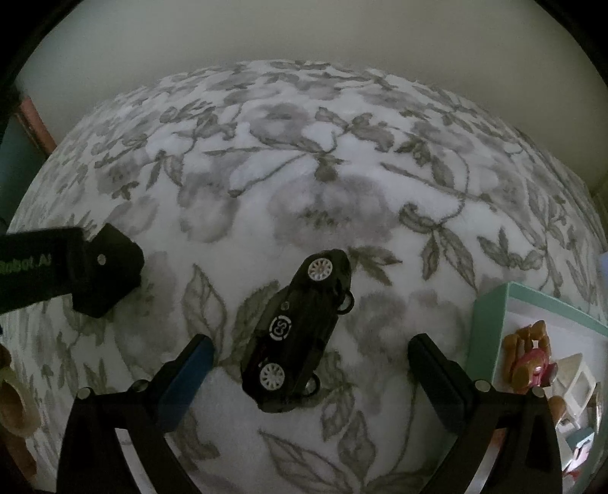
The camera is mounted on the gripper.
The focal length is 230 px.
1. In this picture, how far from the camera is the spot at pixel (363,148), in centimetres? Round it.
16 centimetres
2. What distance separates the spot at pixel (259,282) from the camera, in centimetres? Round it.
12 centimetres
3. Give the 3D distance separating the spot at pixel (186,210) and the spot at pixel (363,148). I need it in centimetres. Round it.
14 centimetres
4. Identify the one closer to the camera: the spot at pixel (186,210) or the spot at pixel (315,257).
The spot at pixel (315,257)
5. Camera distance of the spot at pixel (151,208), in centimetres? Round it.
15 centimetres
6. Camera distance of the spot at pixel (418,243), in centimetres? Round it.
13 centimetres
